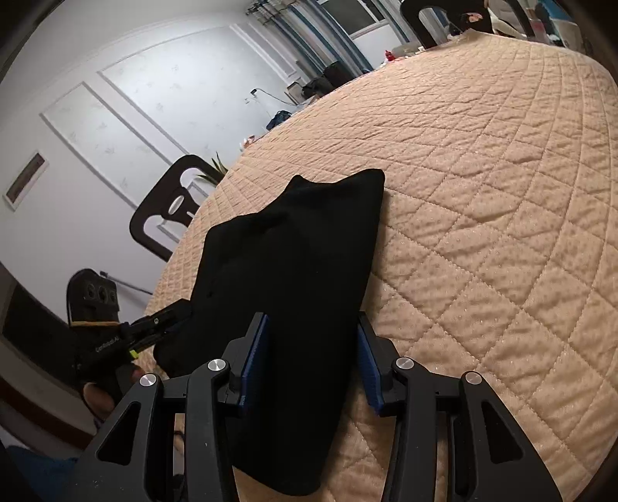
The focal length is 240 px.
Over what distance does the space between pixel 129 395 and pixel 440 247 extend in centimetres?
16.0

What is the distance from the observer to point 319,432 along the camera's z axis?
9.3 centimetres

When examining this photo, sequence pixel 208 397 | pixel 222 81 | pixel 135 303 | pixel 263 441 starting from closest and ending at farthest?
pixel 208 397
pixel 263 441
pixel 135 303
pixel 222 81

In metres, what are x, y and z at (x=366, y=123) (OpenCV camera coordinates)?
(0.082, -0.184, 0.281)

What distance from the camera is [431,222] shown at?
5.26 inches

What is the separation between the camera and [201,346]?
17.3 cm

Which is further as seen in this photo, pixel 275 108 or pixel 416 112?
pixel 275 108

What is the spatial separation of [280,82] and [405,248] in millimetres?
3760

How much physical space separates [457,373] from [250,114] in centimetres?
281.5

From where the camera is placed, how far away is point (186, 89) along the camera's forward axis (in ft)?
5.36

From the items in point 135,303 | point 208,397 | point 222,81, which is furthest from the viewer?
point 222,81

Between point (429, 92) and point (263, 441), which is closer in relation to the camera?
point (263, 441)

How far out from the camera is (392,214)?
160 millimetres

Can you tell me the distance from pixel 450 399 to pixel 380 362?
0.103ft

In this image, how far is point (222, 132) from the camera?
1.93 metres

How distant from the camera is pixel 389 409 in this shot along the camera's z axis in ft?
0.21

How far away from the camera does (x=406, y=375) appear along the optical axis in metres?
0.07

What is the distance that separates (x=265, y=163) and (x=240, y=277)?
36.0 centimetres

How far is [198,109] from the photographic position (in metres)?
1.74

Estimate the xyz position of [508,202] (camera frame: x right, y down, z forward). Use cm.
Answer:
(12.0, -3.4, 10.1)

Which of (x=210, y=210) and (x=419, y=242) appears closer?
(x=419, y=242)

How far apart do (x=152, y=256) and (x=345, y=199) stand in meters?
1.57

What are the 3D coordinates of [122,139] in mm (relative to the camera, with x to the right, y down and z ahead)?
(-1351, -865, 1179)
